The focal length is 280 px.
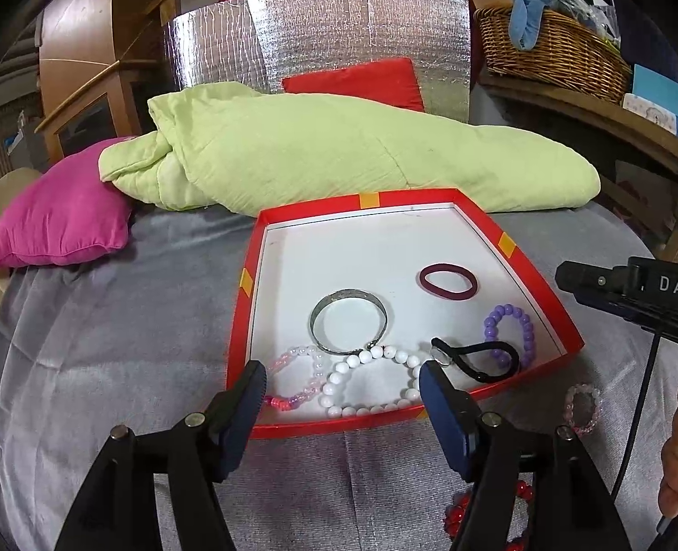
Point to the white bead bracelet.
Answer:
(370, 383)

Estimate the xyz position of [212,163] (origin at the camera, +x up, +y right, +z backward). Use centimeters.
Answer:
(14.2, -15.7, -30.0)

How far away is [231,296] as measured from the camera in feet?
0.893

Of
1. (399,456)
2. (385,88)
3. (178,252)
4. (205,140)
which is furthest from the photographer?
(385,88)

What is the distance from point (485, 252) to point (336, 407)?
228 millimetres

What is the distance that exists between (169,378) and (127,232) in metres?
0.290

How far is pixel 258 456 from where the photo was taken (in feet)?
0.489

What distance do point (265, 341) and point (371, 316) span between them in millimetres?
91

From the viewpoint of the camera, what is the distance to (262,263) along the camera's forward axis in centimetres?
30.0

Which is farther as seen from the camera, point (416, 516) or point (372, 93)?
point (372, 93)

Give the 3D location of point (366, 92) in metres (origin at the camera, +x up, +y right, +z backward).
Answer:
(0.557, 0.081, -0.702)

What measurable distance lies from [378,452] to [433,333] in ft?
0.333

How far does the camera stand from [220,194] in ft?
1.050

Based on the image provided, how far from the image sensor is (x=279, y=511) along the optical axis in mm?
119

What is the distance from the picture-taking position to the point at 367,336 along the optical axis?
21.3cm

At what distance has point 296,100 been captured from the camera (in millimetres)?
325

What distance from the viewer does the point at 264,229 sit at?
338 mm

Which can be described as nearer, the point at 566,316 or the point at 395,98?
the point at 566,316
